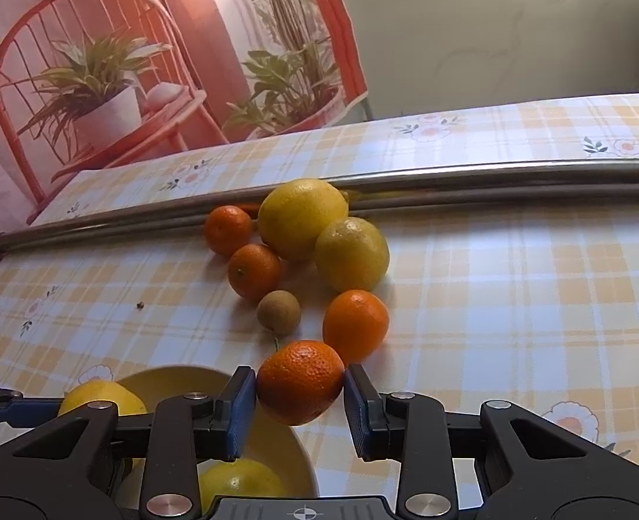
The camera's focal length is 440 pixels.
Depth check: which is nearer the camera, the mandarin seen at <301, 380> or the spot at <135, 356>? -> The mandarin seen at <301, 380>, I think.
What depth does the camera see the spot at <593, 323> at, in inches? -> Depth: 8.2 in.
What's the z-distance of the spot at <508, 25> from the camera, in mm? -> Maybe 1103 mm.
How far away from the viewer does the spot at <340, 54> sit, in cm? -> Somewhere near 111.8 cm.
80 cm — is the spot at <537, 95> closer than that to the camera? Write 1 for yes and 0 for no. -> 0
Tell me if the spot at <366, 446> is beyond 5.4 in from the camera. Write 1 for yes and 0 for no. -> 0
